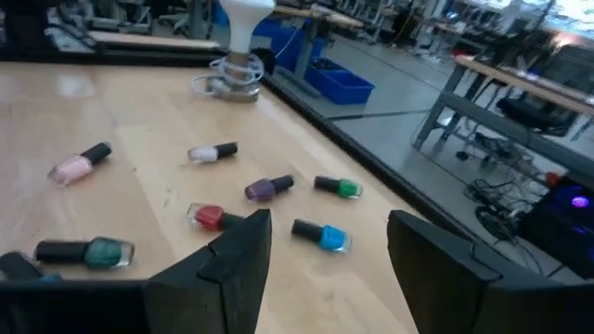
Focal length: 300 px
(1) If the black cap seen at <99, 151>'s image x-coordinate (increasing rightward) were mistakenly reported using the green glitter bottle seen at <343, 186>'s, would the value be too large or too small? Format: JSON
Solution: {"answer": "too large"}
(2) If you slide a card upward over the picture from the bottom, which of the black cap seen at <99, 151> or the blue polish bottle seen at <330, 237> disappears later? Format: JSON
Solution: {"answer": "the black cap"}
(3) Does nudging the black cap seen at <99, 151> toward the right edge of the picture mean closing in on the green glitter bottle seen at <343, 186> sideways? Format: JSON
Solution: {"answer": "yes"}
